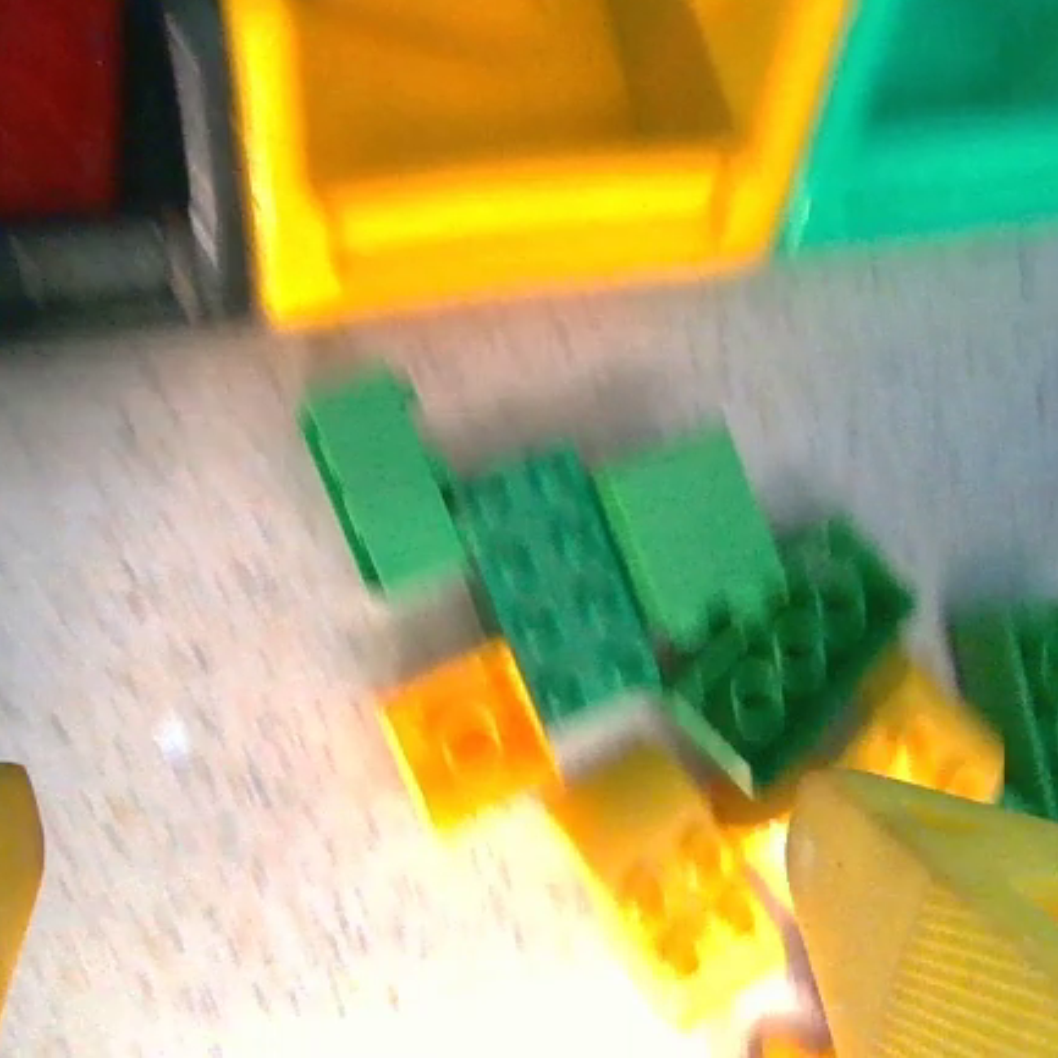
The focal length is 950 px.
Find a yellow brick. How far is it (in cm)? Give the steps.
Position in the image: (465, 734)
Edges: (435, 667), (497, 802)
Span in pixels = √((497 − 435)² + (802 − 667)²) = 149 px
Real span ≈ 3.3 cm
Depth = focal length × real span / span in pixels = 950 × 3.3 / 149 = 21.0 cm
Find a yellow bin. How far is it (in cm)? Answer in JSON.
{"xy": [509, 91], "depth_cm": 24.9}
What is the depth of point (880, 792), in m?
0.081
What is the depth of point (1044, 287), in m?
0.275
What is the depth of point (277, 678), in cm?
22.4
